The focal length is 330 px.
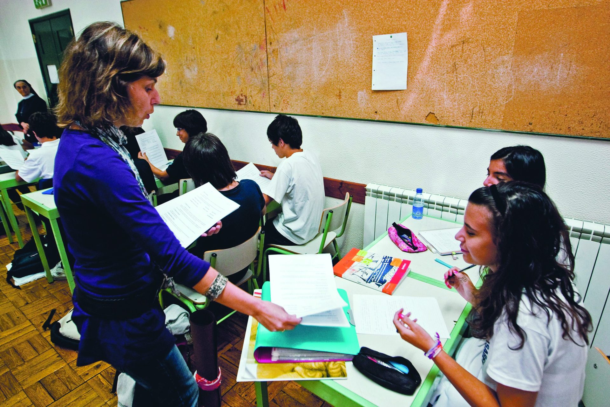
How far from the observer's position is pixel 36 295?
8.30ft

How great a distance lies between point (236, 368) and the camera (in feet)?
6.01

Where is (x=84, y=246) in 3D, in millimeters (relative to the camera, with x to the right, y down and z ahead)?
(-565, 109, 850)

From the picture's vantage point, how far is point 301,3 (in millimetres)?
2275

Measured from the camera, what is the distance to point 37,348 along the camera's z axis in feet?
6.64

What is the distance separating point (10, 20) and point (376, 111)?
19.4ft

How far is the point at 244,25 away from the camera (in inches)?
103

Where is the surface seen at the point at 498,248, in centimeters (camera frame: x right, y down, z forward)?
(51, 12, 87)

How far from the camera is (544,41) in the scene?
1.59 meters

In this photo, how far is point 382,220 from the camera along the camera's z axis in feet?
7.47

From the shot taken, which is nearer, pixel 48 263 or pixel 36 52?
pixel 48 263

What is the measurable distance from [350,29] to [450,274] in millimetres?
1685

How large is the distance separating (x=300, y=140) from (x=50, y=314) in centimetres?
201

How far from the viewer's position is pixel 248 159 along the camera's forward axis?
3.05 m

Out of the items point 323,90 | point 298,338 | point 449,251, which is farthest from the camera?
point 323,90

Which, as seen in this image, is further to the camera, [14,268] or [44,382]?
[14,268]

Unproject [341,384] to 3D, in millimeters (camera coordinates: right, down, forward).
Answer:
(92, 461, 849)

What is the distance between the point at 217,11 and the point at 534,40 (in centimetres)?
228

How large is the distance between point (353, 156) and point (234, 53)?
1344mm

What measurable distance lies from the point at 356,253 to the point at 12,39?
6439 millimetres

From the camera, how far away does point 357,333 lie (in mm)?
1031

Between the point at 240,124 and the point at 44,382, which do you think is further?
the point at 240,124

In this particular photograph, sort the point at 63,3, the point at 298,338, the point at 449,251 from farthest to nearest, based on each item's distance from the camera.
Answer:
the point at 63,3, the point at 449,251, the point at 298,338
